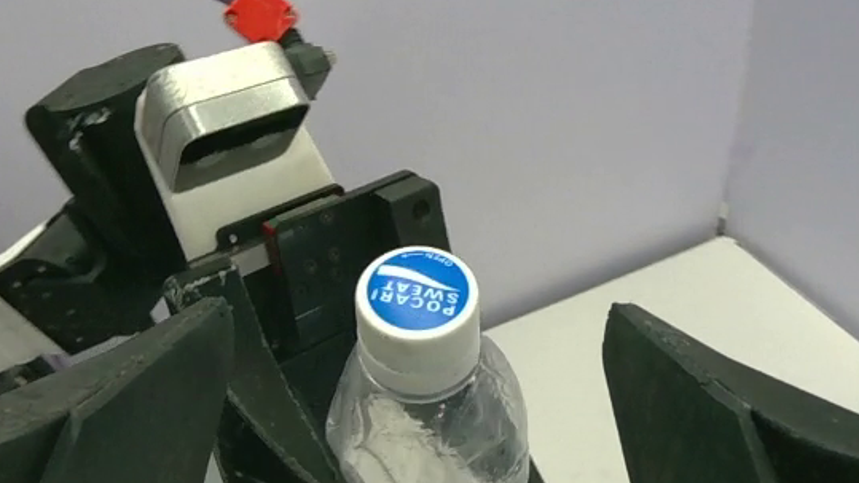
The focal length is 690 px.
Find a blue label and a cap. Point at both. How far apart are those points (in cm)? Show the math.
Blue label: at (418, 281), depth ≈ 16.8 cm
Cap: at (418, 324), depth ≈ 16.0 cm
Gap across the image ≈ 0.9 cm
Depth gap = 16.8 - 16.0 = 0.8 cm
Distance = √(gap across the image² + depth gap²) = √(0.9² + 0.8²) = 1.2 cm
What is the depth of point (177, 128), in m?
0.196
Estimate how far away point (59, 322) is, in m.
0.336
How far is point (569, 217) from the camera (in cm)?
92.5
